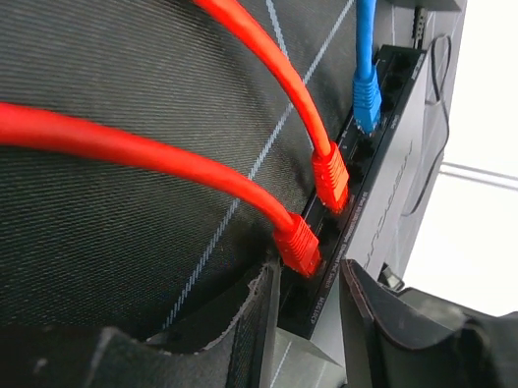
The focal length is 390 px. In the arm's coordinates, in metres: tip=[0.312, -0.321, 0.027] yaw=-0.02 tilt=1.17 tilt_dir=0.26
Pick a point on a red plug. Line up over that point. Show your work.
Red plug: pixel (298, 245)
Going straight down, the gripper lands at: (306, 269)
Gap right in the picture ≈ -0.006 m
Gap up in the picture ≈ 0.017 m
Picture right, in the arm's axes = (cos(yaw), sin(yaw)) = (cos(-0.02), sin(-0.02)) = (1.000, -0.020)
Picture up, in the arm's axes = (-sin(yaw), cos(yaw)) = (0.020, 1.000)
Move = gap right × picture right + gap up × picture up = -0.006 × (1.000, -0.020) + 0.017 × (0.020, 1.000) = (-0.006, 0.017) m
Target = tip + move = (0.312, -0.321) + (-0.006, 0.017) = (0.306, -0.304) m
Distance to move = √((-0.006)² + 0.017²) = 0.018 m
Lined up before the move (within 0.02 m)? 0.018 < 0.02, so yes
